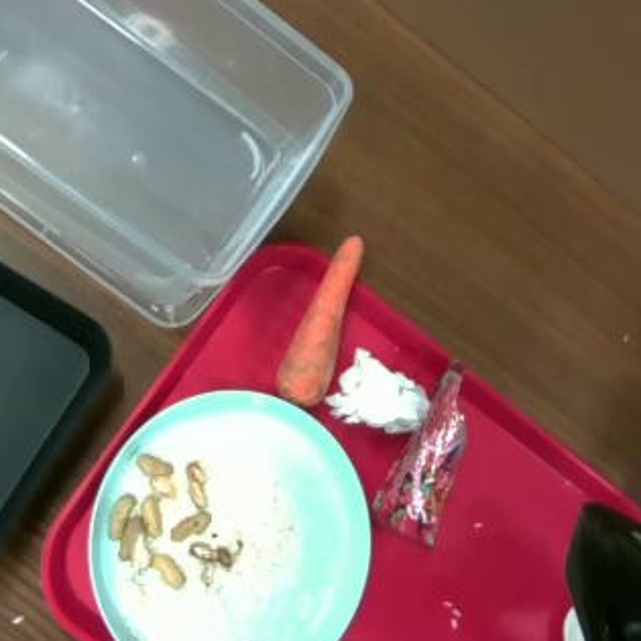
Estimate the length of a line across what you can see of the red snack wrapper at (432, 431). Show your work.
Physical size ≈ 13.0 cm
Endpoints: (400, 532), (455, 364)
Size in the image = √((455 - 400)² + (532 - 364)²) = 177 px
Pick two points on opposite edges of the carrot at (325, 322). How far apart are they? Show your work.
Physical size ≈ 13.2 cm
Endpoints: (294, 402), (359, 238)
Size in the image = √((359 - 294)² + (402 - 238)²) = 176 px
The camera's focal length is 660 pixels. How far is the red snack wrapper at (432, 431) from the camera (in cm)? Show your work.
Distance = focal length · physical size / size in the image = 660 · 13.0 / 177 = 48.5 cm
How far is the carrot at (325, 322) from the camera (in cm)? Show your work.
Distance = focal length · physical size / size in the image = 660 · 13.2 / 176 = 49.5 cm
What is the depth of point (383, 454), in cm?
48.3
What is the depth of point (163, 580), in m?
0.41
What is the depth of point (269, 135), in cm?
52.0
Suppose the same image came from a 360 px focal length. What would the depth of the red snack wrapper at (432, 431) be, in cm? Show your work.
Distance = focal length · physical size / size in the image = 360 · 13.0 / 177 = 26.4 cm
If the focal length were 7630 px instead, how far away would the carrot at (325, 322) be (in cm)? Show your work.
Distance = focal length · physical size / size in the image = 7630 · 13.2 / 176 = 572.2 cm
